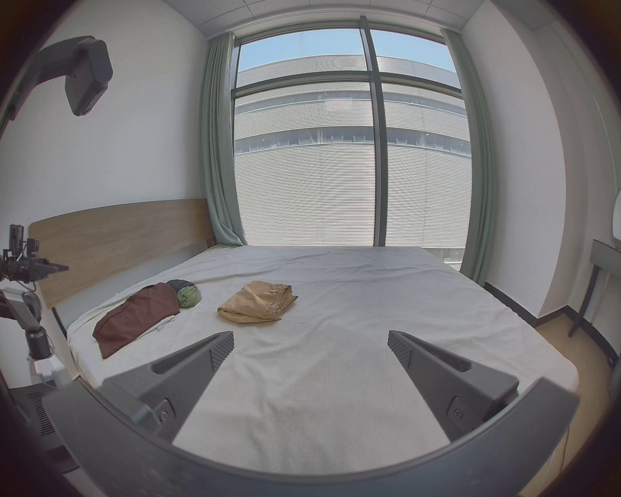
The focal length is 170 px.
**camera to point x=203, y=113 distance pls
[metres]**
1.17

**Point x=169, y=166 is how far from the camera? [metres]**
1.03

**Distance of point x=190, y=247 from the lens? [metres]**
1.27

**Seen from the camera, which is farther off, point x=217, y=204 or point x=338, y=290?**
point x=217, y=204

**Along the viewing direction, how far away is point x=239, y=211? [metres]**
1.48

**What's the spatial distance between point x=190, y=247 and point x=217, y=204? [metres]**
0.45

